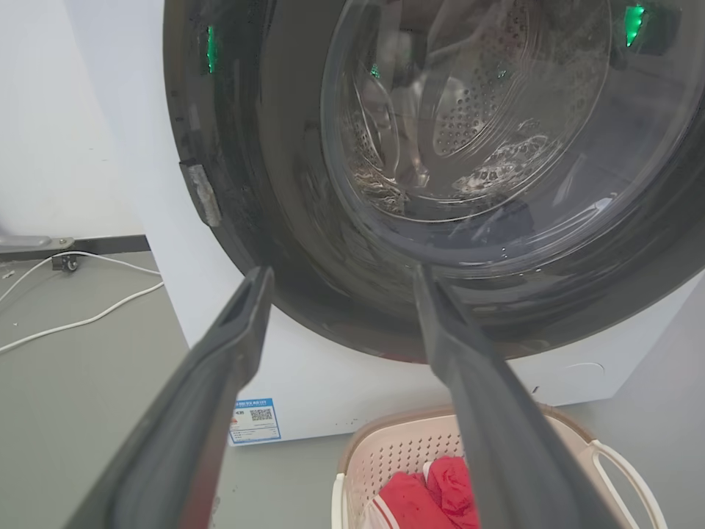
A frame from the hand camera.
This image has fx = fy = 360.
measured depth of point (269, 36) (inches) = 9
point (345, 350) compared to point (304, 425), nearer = point (345, 350)
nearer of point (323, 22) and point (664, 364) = point (323, 22)
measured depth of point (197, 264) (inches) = 13
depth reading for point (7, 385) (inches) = 27
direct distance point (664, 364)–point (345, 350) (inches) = 26
